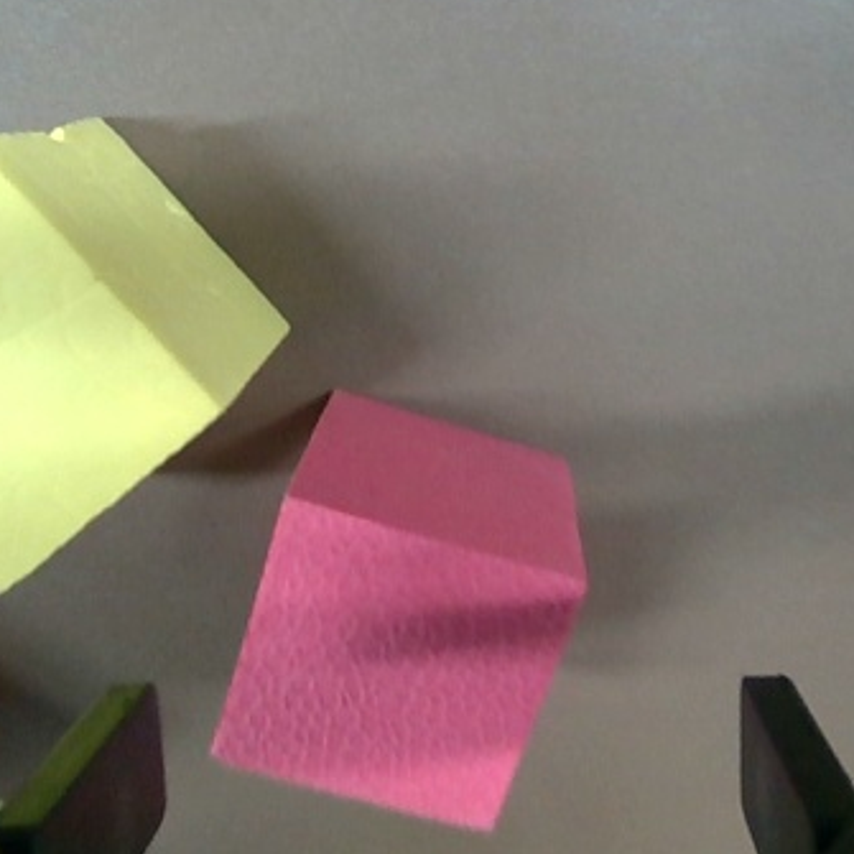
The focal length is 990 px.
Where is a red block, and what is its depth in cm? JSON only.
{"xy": [409, 613], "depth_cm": 18.7}
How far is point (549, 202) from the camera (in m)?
0.224
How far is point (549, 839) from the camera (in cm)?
27.1
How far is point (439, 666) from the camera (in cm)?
19.0
